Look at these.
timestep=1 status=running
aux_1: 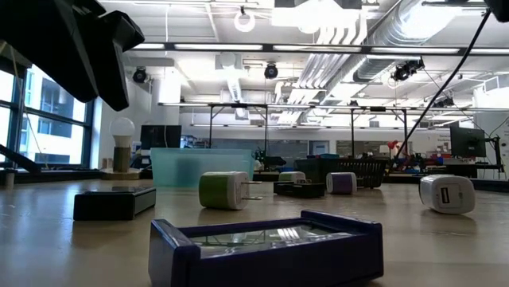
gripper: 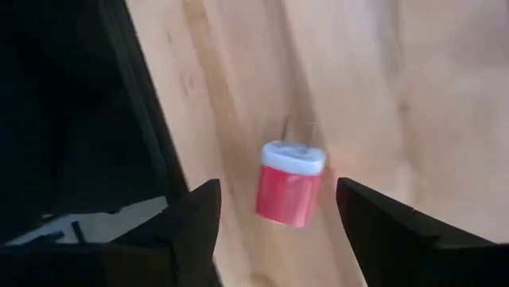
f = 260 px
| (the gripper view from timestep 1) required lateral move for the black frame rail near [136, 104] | left |
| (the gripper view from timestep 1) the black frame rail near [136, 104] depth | 17.3 cm |
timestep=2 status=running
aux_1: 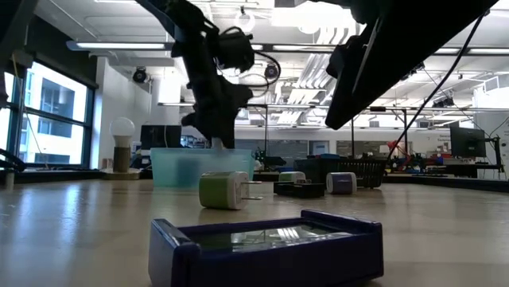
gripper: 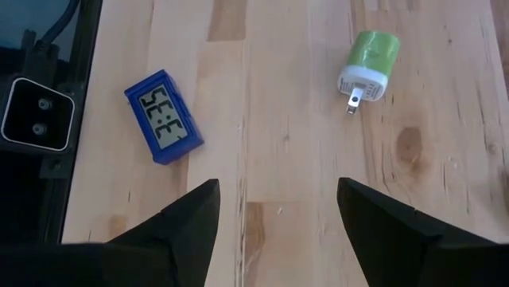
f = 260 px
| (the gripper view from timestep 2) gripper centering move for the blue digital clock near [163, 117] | left 8.1 cm / up 0.7 cm |
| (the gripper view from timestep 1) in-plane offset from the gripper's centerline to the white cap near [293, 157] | right 0.5 cm / up 0.8 cm |
